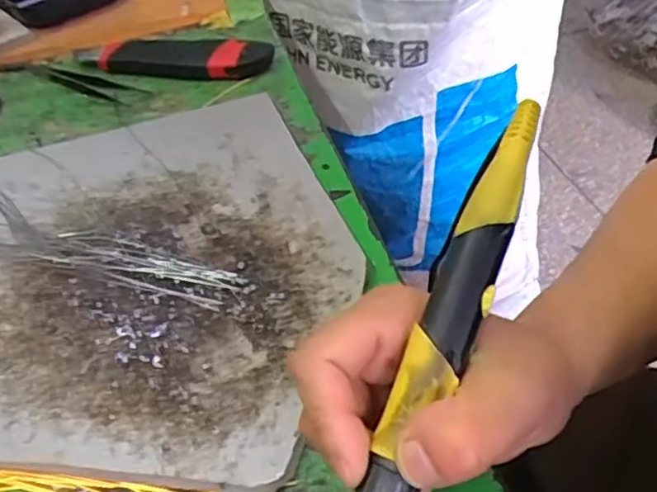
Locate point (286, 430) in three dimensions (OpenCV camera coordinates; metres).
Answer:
(-0.017, 0.075, 0.262)

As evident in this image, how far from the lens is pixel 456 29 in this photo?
0.59m

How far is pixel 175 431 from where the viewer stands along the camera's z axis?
26.6 cm

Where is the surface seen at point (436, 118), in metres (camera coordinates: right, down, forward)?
(0.115, -0.136, 0.686)

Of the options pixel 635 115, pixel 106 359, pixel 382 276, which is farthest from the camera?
pixel 635 115

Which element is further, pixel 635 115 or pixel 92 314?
pixel 635 115

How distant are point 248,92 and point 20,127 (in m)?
0.17

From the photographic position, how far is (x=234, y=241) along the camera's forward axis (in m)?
0.35

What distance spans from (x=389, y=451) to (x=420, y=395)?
0.063 ft

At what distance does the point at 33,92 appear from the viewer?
52.5 cm

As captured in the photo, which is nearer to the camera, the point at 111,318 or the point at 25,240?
the point at 111,318

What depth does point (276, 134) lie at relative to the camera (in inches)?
16.61

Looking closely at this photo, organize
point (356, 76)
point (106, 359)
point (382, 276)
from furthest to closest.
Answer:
point (356, 76), point (382, 276), point (106, 359)

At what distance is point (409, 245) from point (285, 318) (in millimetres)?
527

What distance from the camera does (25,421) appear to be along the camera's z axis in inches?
10.84

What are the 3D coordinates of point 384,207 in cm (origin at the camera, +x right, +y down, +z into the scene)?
(6.7, -4.6, 77.3)

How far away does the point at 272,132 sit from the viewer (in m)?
0.42

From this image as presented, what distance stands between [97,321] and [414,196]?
19.23 inches

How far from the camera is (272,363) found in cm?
28.7

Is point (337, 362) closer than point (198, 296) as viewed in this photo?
Yes

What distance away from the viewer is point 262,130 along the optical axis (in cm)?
42.5

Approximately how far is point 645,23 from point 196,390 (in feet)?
5.77

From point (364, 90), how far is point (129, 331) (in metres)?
0.41
